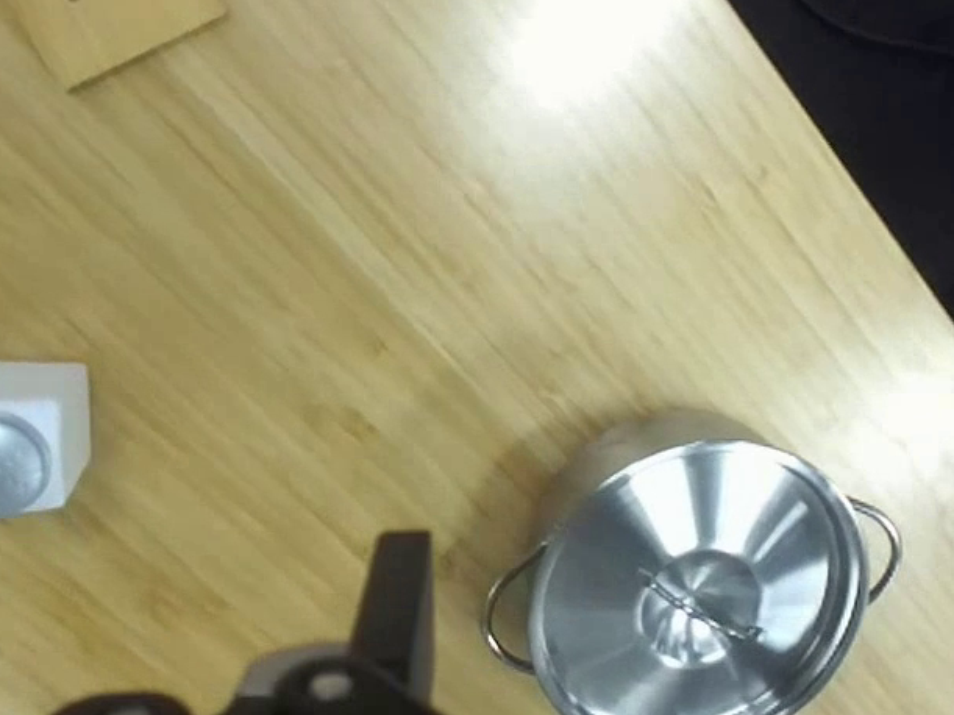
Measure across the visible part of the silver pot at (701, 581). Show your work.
True size ≈ 12.2 cm
Edge pixels: (543, 502), (828, 678)
Apparent size = √((828 − 543)² + (678 − 502)²) = 335 px
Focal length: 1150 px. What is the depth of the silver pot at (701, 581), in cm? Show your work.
Distance from the camera = focal length × true size ÷ apparent size = 1150 × 12.2 ÷ 335 = 41.9 cm
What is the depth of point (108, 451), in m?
0.40
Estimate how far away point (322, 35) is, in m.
0.37
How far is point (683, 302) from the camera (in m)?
0.42
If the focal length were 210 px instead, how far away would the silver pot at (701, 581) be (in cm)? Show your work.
Distance from the camera = focal length × true size ÷ apparent size = 210 × 12.2 ÷ 335 = 7.6 cm
